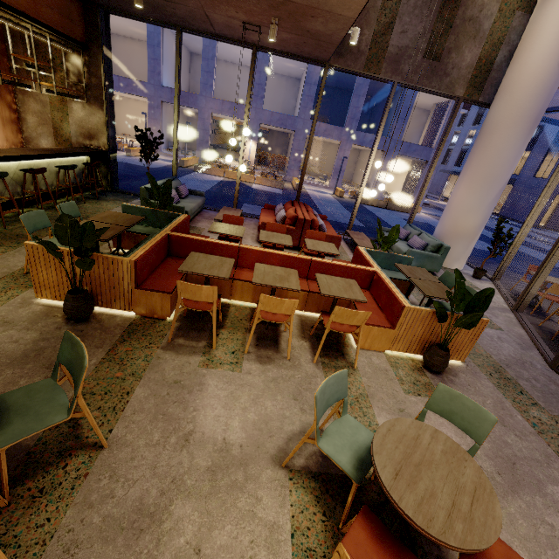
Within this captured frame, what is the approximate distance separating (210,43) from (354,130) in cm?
1276

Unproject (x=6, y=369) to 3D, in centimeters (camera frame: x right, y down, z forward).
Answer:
(-261, 86, 267)

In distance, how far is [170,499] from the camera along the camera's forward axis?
2.01m

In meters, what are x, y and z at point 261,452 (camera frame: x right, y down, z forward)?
(-0.16, 1.51, 2.43)

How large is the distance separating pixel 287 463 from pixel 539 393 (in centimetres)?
391

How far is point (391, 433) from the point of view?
1949mm

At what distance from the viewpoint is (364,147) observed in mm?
24438

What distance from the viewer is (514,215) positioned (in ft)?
112

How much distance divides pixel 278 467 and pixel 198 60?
35188 mm

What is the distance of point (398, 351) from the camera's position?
13.5 ft

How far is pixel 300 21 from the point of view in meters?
5.51

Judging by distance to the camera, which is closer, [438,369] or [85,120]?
[438,369]

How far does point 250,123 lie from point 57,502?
1008 inches

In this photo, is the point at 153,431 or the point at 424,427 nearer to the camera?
the point at 424,427

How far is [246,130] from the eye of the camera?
6973 millimetres

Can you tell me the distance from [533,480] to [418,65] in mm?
9371

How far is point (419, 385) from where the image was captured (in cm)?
360

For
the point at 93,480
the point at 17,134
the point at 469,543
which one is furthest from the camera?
the point at 17,134

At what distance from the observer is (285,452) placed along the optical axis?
2479mm

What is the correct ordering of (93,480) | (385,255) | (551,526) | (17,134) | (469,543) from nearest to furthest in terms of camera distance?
1. (469,543)
2. (93,480)
3. (551,526)
4. (385,255)
5. (17,134)

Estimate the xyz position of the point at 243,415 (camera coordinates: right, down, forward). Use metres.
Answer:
(-0.35, 1.32, 2.72)

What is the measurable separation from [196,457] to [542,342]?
6.35m

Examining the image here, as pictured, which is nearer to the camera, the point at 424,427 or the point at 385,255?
the point at 424,427
